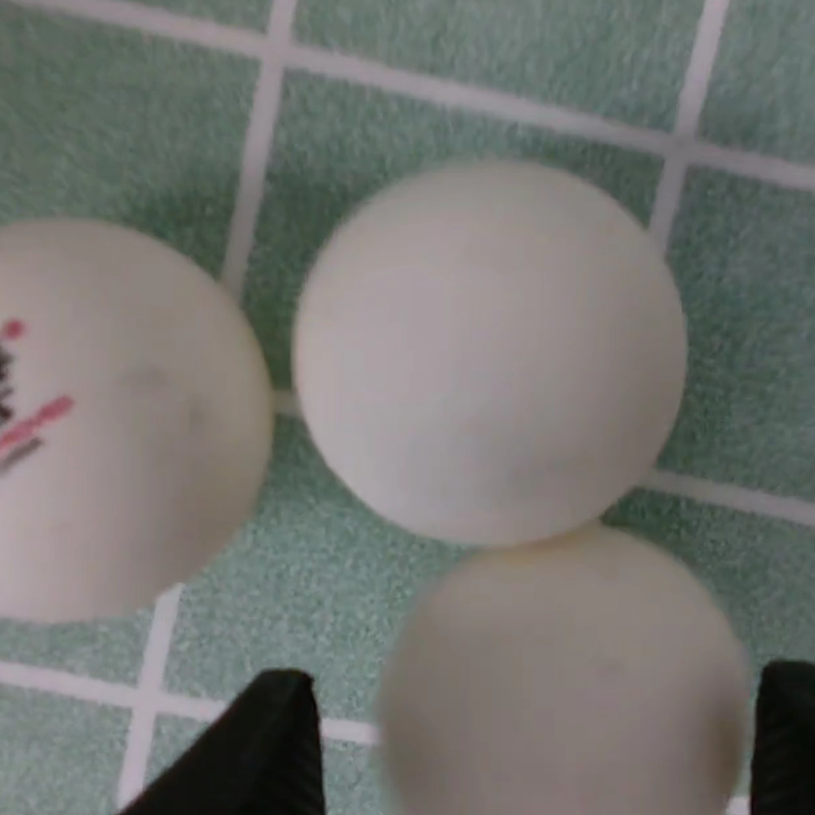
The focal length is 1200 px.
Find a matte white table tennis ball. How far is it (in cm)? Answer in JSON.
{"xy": [56, 386], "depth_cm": 10.4}
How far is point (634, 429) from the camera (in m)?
0.116
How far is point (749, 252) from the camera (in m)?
0.144
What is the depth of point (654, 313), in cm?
11.6
